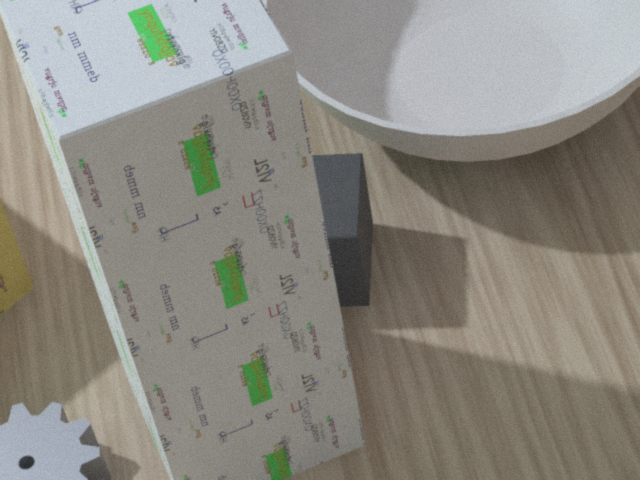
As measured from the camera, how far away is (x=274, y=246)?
1.800 ft

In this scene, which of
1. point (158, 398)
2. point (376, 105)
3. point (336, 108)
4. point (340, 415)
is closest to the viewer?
point (158, 398)

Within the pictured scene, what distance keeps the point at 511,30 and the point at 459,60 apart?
0.091 ft

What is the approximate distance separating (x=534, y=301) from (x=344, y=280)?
72 mm

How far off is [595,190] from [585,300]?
0.181 ft

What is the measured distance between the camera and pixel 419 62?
761 mm

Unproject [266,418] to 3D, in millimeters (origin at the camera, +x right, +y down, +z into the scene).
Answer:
(-18, 61, 609)

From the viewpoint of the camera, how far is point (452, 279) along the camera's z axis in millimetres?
689

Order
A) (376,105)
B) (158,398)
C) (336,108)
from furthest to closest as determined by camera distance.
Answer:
(376,105), (336,108), (158,398)

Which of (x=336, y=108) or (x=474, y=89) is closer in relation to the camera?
(x=336, y=108)

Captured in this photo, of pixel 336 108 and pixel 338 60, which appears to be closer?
pixel 336 108

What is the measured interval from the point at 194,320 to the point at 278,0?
21.5 centimetres

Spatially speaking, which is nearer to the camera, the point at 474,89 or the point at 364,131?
the point at 364,131

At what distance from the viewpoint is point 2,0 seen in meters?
0.523

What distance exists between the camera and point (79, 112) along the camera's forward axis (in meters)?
0.489

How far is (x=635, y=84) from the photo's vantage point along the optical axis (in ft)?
2.213

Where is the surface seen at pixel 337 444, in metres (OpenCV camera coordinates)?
(0.006, 0.073, 0.637)

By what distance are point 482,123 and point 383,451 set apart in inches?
6.31

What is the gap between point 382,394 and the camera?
65.8 centimetres

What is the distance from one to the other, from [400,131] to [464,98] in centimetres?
8.5

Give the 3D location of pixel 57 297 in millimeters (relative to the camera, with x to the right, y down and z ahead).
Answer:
(-104, 23, 707)

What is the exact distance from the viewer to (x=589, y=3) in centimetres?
75.9

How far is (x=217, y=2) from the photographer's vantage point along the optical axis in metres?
0.511
